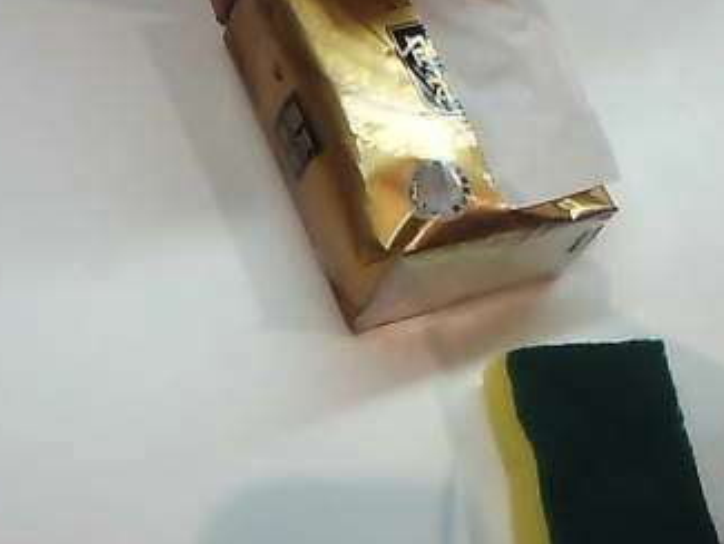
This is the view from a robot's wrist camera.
Need depth of pixel x=406, y=518 from the camera. Use centimeters. About 35.3 centimeters.
Estimate depth: the sponge at x=611, y=491. Use centimeters. About 34.9 centimeters.
distance camera the tissue pack at x=411, y=132
Use centimeters. About 35.2 centimeters.
